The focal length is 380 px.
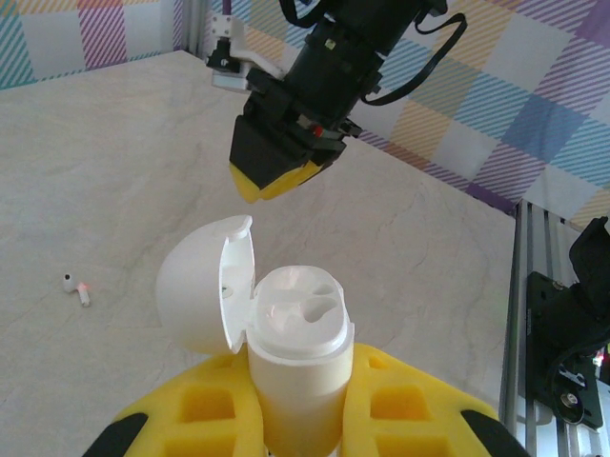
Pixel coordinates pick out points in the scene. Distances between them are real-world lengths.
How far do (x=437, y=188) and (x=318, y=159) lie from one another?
36.8 centimetres

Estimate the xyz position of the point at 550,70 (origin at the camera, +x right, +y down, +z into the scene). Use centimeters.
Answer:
(38.0, -24.1, 56.1)

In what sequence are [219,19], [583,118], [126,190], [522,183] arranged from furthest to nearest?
[522,183], [583,118], [126,190], [219,19]

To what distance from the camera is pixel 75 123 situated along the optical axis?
0.490 metres

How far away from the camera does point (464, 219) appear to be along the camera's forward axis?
0.570 m

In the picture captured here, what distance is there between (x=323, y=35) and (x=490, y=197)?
22.02 inches

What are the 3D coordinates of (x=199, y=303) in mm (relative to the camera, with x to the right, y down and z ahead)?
(-17, 12, 63)

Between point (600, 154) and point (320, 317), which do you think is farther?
point (600, 154)

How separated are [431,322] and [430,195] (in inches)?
10.09

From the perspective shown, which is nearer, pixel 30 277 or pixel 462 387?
pixel 30 277

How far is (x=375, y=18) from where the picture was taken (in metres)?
0.244

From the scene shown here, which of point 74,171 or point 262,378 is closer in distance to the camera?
point 262,378

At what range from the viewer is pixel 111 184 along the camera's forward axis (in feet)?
1.392

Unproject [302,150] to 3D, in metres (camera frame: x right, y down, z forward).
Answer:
(0.002, -0.056, 0.268)

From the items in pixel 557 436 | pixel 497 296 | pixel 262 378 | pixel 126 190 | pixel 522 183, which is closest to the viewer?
pixel 262 378

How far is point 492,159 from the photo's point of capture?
26.01 inches

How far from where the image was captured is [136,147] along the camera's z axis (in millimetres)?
487

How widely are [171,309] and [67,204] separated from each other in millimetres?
391

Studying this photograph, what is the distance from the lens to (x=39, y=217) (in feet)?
1.198

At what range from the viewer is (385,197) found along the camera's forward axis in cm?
55.4

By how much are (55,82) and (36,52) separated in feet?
0.148

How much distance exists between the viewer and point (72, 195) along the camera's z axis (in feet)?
1.300

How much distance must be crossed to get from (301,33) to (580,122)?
19.54 inches
